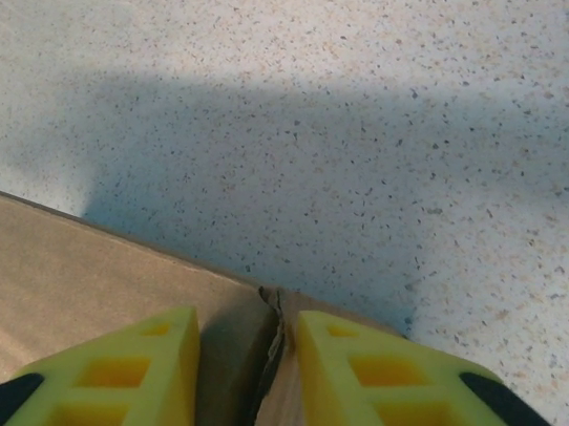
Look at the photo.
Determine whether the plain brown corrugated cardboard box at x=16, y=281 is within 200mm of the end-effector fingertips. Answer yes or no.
yes
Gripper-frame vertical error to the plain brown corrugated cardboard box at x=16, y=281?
down by 22mm
